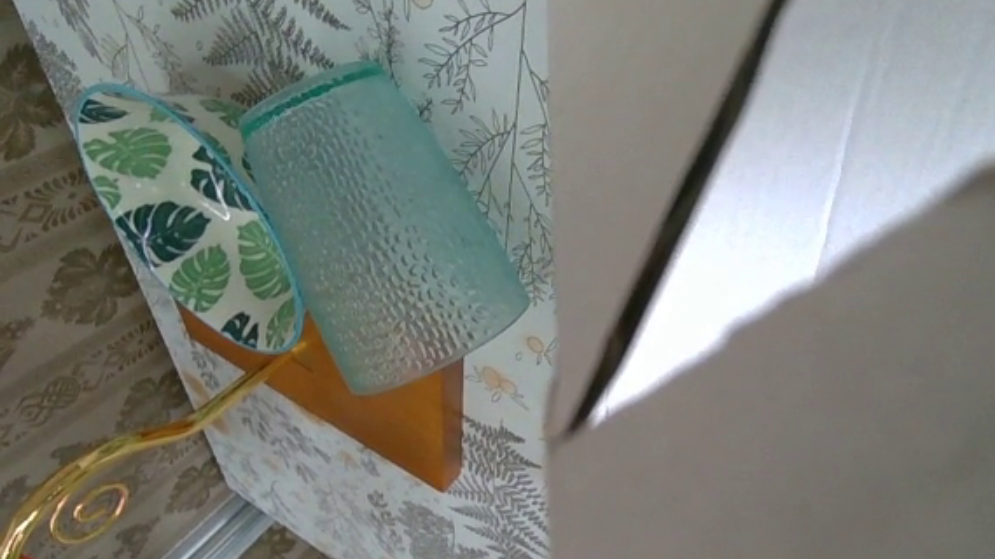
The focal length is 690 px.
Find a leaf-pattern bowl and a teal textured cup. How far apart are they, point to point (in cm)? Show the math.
Leaf-pattern bowl: at (168, 170), depth ~ 31.2 cm
Teal textured cup: at (406, 275), depth ~ 22.1 cm
Offset in the image plane ~ 14.5 cm
Depth offset = 31.2 - 22.1 = 9.1 cm
Straight-line distance = sqrt(offset in the image plane**2 + depth offset**2) = sqrt(14.5**2 + 9.1**2) = 17.1 cm
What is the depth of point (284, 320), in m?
0.313
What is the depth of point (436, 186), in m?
0.228
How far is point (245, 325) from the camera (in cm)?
32.7
